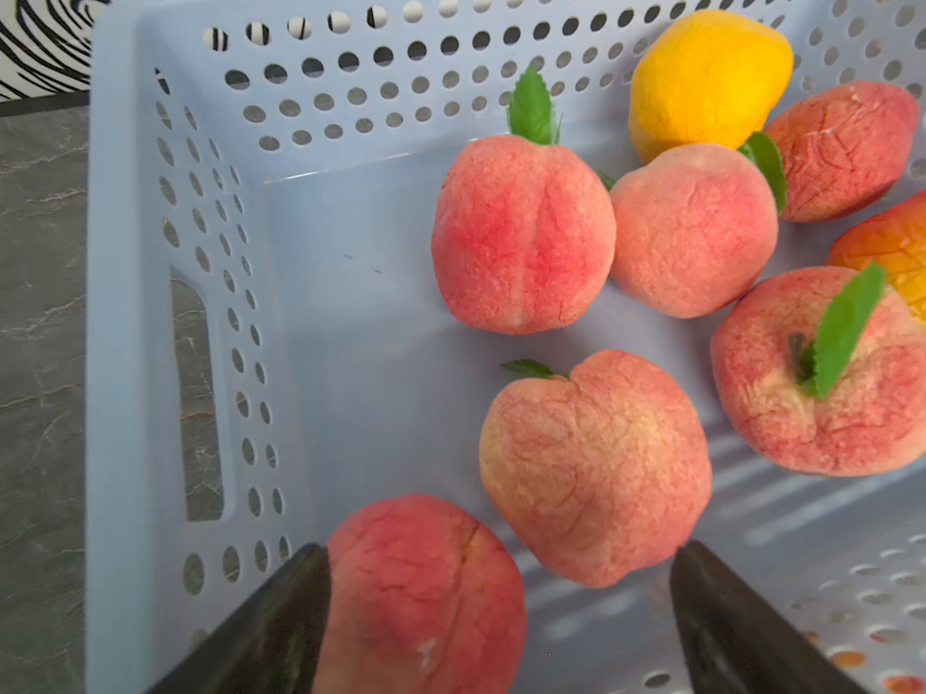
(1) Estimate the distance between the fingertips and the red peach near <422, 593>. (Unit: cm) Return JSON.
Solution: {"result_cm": 2.7}
